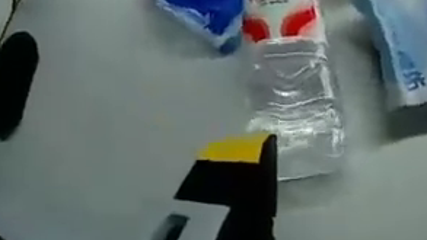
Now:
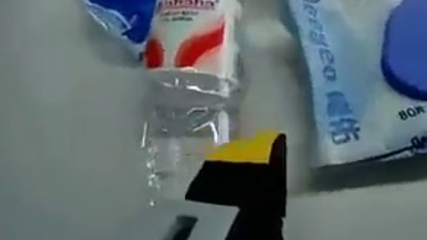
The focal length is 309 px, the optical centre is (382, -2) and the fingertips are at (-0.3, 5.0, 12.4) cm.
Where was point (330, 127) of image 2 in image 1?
[403, 78]
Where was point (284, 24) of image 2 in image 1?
[355, 4]
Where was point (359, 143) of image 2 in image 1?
[426, 88]
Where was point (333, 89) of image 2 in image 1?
[399, 49]
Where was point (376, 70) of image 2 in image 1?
out of view
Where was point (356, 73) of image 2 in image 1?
[415, 37]
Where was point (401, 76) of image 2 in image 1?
out of view
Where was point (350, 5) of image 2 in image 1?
out of view
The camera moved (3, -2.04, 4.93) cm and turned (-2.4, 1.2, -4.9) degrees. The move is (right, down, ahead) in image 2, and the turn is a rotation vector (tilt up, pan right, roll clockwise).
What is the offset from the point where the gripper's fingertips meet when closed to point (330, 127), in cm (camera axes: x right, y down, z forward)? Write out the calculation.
In image 1: (403, 78)
Lens distortion: too large to triangulate
Depth by eye ≈ 13.4 cm
Right of the camera ≈ -2.4 cm
Down from the camera ≈ 6.0 cm
Offset = (right, down, depth) - fingertips = (-2.4, 6.0, 13.4) - (-0.3, 5.0, 12.4) = (-2.1, 1.0, 1.0) cm
Between the fingers? maybe
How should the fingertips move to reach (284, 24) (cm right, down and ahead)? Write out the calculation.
In image 1: (355, 4)
Lens distortion: small
Corrected for the turn = (355, 4) rotated by (2.4, -1.2, 4.9) degrees = (349, -12)
Shift in x = 349 - 284 = 65 px
Pixels from centre = 349 - 382 = -33 px
Depth = (focal length * move right - pixels from centre * move ahead) / shift = (309 * 3 - (-33) * 4.93) / 65 = (927 - (-162.69)) / 65 = 1089.69 / 65 = 16.8 cm
Right of the camera ≈ -5.5 cm
Down from the camera ≈ 1.4 cm
Offset = (right, down, depth) - fingertips = (-5.5, 1.4, 16.8) - (-0.3, 5.0, 12.4) = (-5.2, -3.6, 4.4) cm
Between the fingers? no
